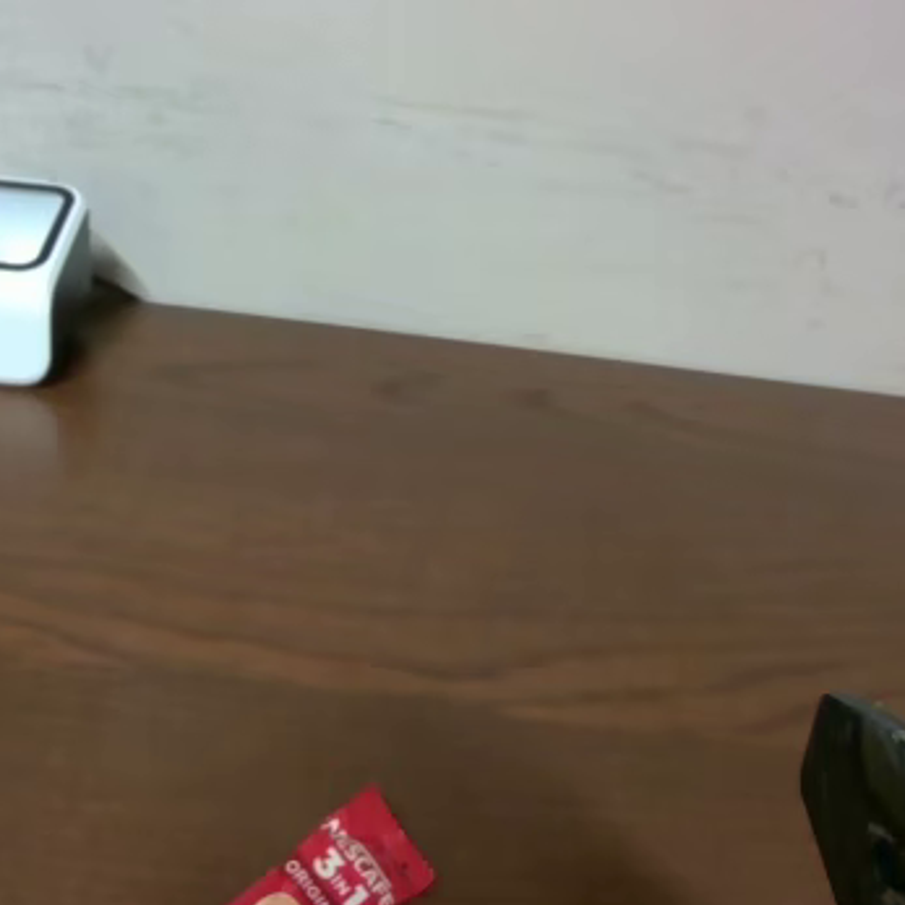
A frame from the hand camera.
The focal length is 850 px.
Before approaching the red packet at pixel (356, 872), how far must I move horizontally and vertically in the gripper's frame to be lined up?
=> You'd move 2 millimetres to the left and 144 millimetres down.
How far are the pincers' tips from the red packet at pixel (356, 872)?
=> About 179 millimetres straight-line.
